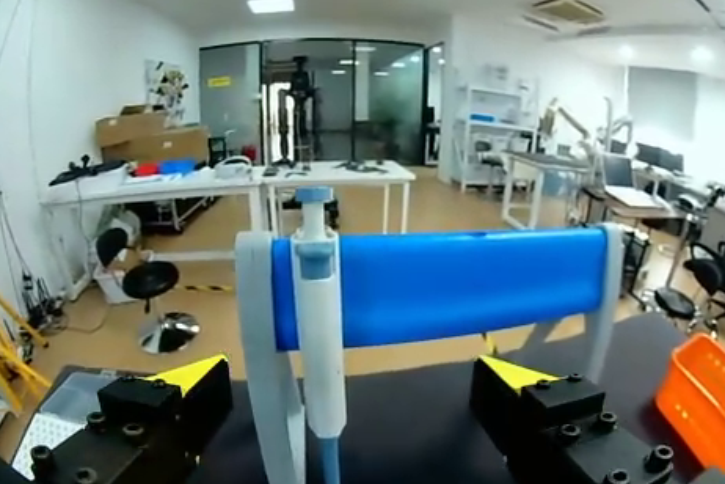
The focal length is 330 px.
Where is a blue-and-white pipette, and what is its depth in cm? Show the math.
Position in the image: (319, 333)
Endpoints: (299, 343), (343, 341)
Size in the image = √((343 − 299)² + (343 − 341)²) = 44 px
Physical size ≈ 2.3 cm
Depth = focal length × physical size / size in the image = 330 × 2.3 / 44 = 17.2 cm
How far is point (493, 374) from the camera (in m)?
0.084
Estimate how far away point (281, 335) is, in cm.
19.4
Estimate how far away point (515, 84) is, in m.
4.023
